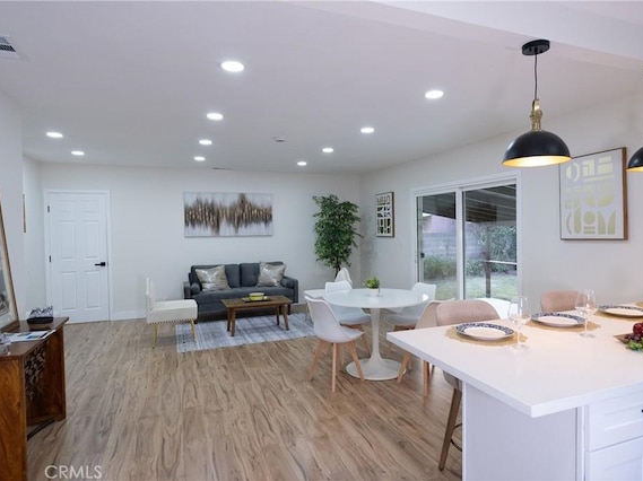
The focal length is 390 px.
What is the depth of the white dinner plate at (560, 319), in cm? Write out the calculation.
Endpoints: (531, 318), (584, 321)
True size ~ 29.0 cm
Size in pixels = sqrt((584 - 531)**2 + (321 - 318)**2) = 53 px
Distance from the camera = focal length * true size / size in pixels = 390 * 29.0 / 53 = 213.4 cm
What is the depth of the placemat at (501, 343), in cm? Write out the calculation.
Endpoints: (445, 334), (526, 341)
True size ~ 37.2 cm
Size in pixels = sqrt((526 - 445)**2 + (341 - 334)**2) = 81 px
Distance from the camera = focal length * true size / size in pixels = 390 * 37.2 / 81 = 179.1 cm
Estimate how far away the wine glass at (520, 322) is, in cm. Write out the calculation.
Endpoints: (519, 295), (519, 350)
True size ~ 24.4 cm
Size in pixels = 350 - 295 = 55 px
Distance from the camera = focal length * true size / size in pixels = 390 * 24.4 / 55 = 173.0 cm
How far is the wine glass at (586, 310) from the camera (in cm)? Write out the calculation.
Endpoints: (585, 290), (585, 337)
True size ~ 23.8 cm
Size in pixels = 337 - 290 = 47 px
Distance from the camera = focal length * true size / size in pixels = 390 * 23.8 / 47 = 197.5 cm
